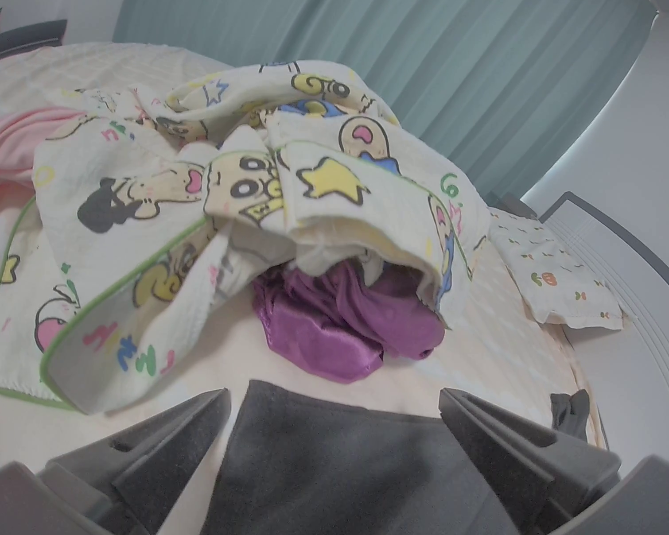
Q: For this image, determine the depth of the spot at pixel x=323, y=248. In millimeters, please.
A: 68 mm.
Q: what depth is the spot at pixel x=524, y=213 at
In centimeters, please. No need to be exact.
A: About 101 cm.
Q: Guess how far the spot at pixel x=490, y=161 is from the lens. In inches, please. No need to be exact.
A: I'd estimate 45 in.
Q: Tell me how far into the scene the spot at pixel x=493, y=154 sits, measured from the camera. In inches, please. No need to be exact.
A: Estimated at 44 in.
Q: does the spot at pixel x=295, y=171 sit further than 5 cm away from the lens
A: Yes.
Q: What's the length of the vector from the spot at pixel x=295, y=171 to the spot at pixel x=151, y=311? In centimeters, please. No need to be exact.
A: About 7 cm apart.
